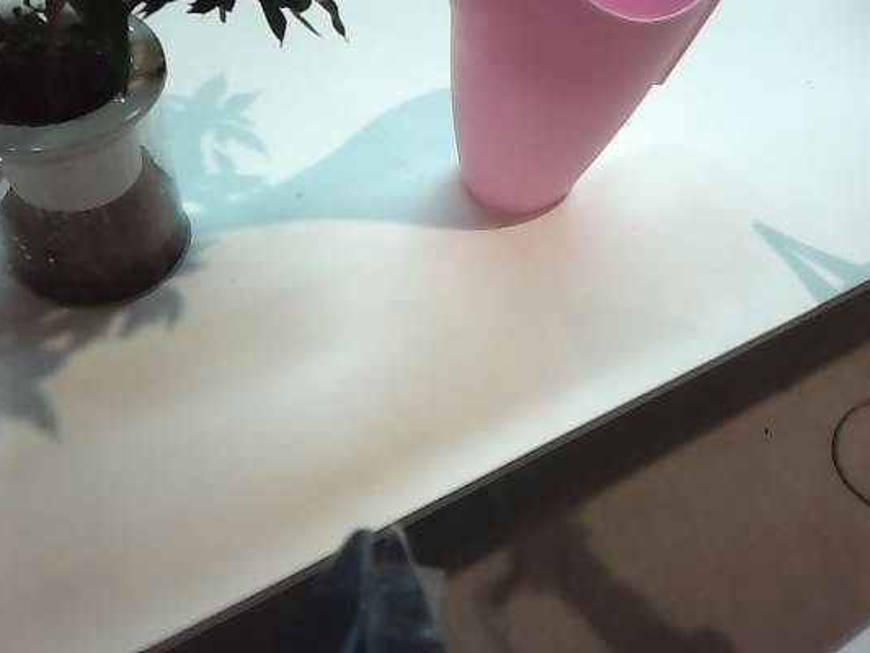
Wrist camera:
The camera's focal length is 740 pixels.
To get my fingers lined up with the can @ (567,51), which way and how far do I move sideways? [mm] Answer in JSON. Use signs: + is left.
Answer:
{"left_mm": -65}
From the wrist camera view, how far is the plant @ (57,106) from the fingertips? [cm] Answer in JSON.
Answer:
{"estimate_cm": 32.7}
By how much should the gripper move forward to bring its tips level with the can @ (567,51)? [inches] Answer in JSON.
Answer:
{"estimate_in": 12.3}
